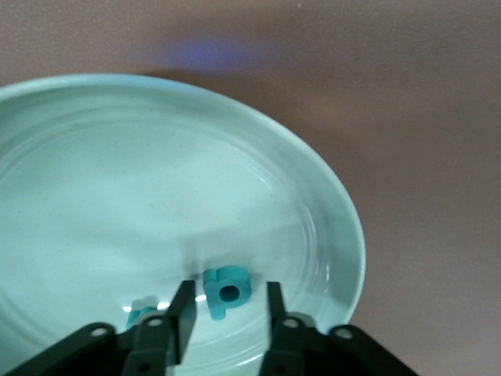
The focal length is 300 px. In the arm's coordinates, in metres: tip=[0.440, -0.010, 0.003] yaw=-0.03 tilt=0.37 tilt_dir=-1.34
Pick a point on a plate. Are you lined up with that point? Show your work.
Plate: pixel (118, 181)
Going straight down, the gripper lands at: (232, 299)
Gap right in the picture ≈ -0.046 m
Gap up in the picture ≈ 0.073 m
Picture right, in the arm's axes = (cos(yaw), sin(yaw)) = (cos(-0.03), sin(-0.03)) = (1.000, -0.030)
Picture up, in the arm's axes = (-sin(yaw), cos(yaw)) = (0.030, 1.000)
Move = gap right · picture right + gap up · picture up = -0.046 · (1.000, -0.030) + 0.073 · (0.030, 1.000) = (-0.044, 0.074) m
New position = tip + move = (0.440, -0.010) + (-0.044, 0.074) = (0.396, 0.064) m
Distance to move = √((-0.044)² + 0.074²) = 0.086 m
Lined up (within 0.02 m)? 0.086 ≥ 0.02, so no
